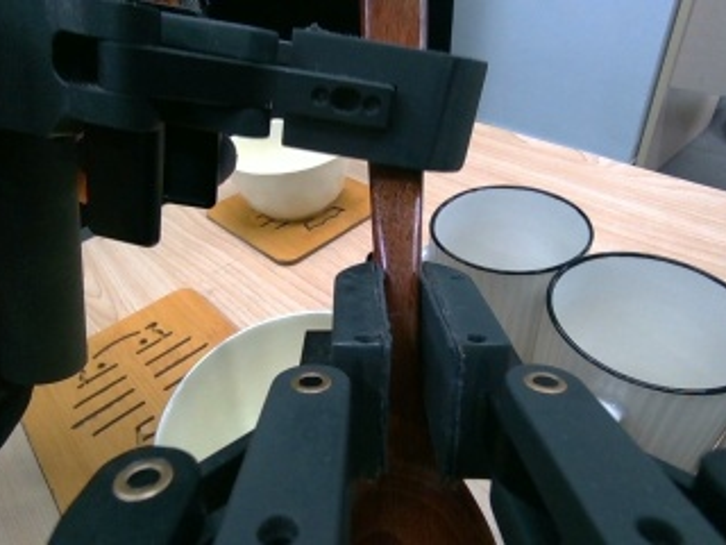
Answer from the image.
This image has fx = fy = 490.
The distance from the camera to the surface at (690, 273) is 0.234 metres.
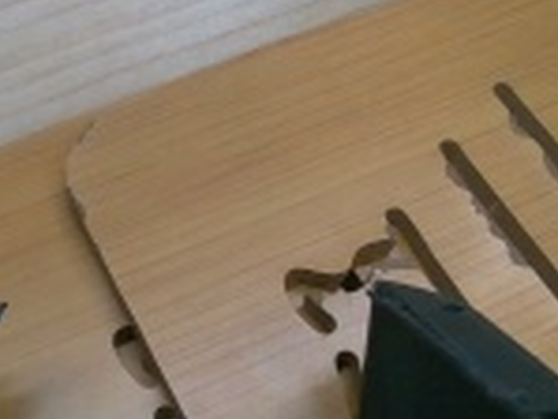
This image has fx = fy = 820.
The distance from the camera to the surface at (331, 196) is 0.136 metres.
